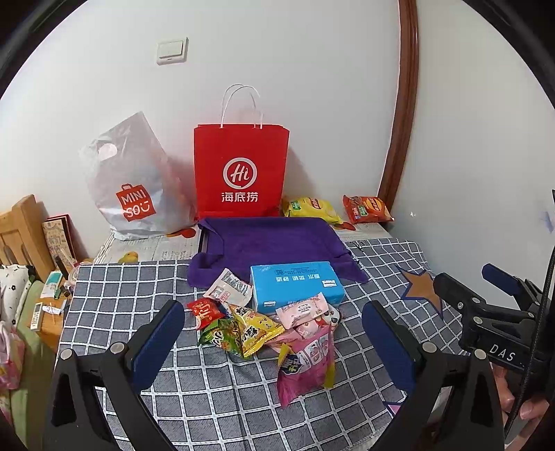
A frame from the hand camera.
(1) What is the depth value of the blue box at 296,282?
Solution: 355 millimetres
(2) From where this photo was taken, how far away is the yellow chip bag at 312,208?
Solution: 642 millimetres
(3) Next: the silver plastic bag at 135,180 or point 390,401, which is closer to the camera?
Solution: point 390,401
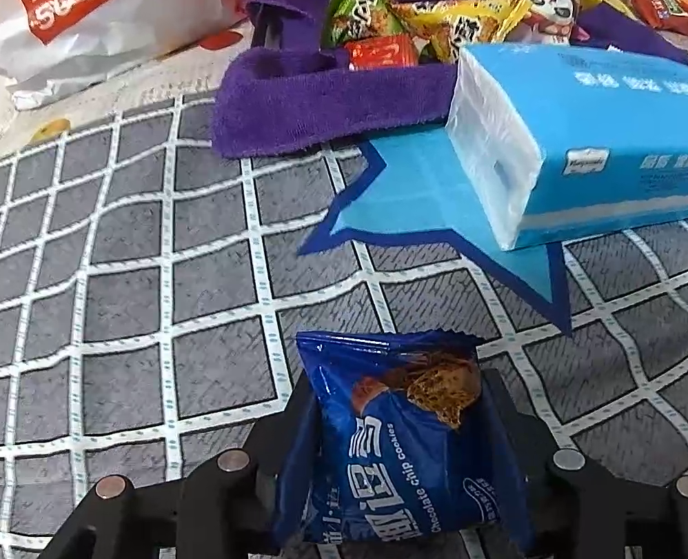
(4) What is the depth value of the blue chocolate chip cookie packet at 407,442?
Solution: 94 millimetres
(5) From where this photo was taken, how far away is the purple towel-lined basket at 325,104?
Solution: 190 millimetres
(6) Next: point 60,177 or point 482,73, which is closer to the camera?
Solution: point 482,73
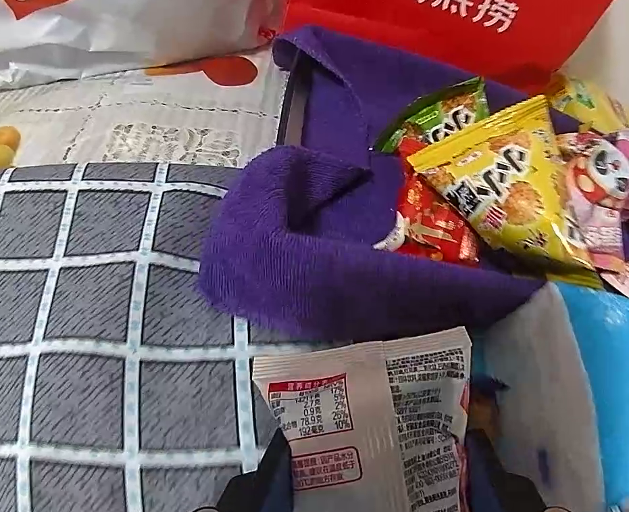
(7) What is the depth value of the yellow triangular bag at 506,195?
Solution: 152 millimetres
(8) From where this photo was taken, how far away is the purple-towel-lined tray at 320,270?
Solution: 141 millimetres
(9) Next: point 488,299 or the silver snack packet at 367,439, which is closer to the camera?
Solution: the silver snack packet at 367,439
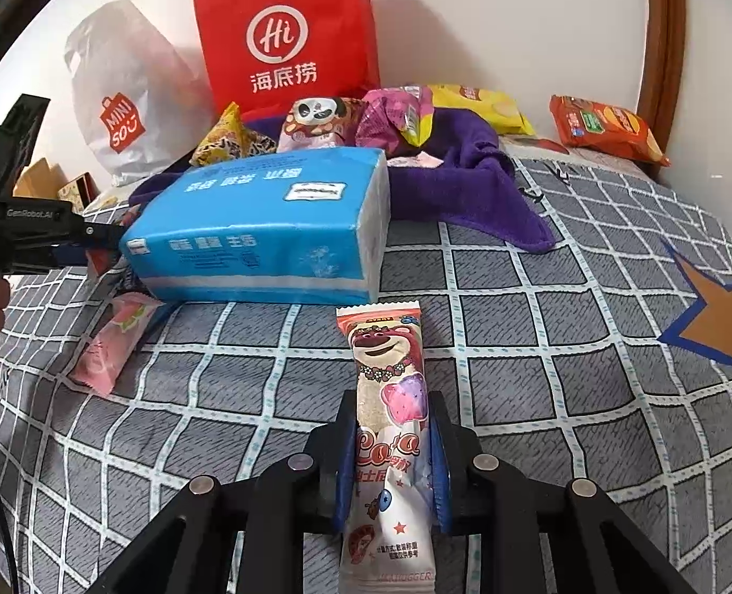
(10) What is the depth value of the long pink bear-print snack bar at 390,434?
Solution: 94 millimetres
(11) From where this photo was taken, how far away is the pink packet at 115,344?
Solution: 149 millimetres
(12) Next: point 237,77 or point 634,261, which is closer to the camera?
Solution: point 634,261
